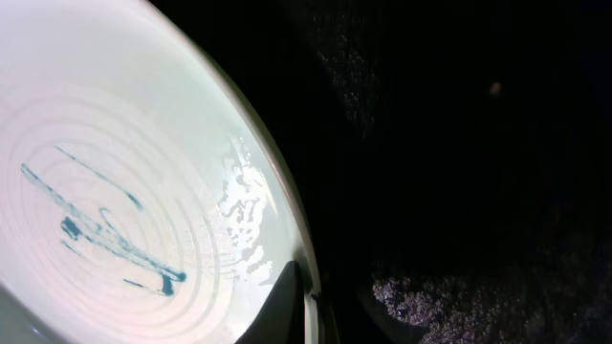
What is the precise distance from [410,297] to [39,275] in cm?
16.7

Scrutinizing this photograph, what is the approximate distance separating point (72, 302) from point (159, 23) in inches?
5.52

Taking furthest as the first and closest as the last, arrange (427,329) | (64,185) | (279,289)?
(64,185) → (427,329) → (279,289)

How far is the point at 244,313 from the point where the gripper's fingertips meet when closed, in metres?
0.035

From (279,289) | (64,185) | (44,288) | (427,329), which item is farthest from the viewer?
(44,288)

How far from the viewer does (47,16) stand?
3.70 inches

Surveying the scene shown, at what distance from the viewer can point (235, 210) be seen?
0.323ft

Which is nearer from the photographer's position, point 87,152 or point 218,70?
point 218,70

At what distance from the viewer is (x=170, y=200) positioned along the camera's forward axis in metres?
0.105

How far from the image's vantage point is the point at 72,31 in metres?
0.093

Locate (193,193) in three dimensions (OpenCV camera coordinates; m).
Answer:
(-0.036, 0.007, 0.101)

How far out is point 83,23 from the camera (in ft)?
0.297

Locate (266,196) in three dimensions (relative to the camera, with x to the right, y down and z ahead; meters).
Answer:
(-0.011, 0.008, 0.093)

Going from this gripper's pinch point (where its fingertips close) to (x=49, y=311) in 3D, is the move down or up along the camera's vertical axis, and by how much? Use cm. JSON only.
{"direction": "down", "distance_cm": 3.6}

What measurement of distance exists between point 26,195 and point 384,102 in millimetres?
148

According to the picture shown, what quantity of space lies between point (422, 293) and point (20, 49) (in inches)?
6.01

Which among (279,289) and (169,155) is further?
(169,155)

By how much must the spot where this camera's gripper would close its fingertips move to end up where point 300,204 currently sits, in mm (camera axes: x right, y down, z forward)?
(-1, -25, -3)

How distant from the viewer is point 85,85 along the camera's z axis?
0.100 meters

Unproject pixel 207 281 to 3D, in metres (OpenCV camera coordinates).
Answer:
(-0.035, 0.041, 0.114)

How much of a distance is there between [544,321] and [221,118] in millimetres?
106

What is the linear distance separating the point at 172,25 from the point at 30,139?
8.1 centimetres

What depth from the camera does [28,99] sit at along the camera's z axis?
11.0 centimetres

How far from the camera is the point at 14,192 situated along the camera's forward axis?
13.0cm

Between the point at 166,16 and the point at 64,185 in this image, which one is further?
the point at 64,185

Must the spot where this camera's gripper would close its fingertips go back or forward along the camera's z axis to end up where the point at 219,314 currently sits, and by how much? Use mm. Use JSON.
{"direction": "forward", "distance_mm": 24}

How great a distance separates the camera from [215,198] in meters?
0.099
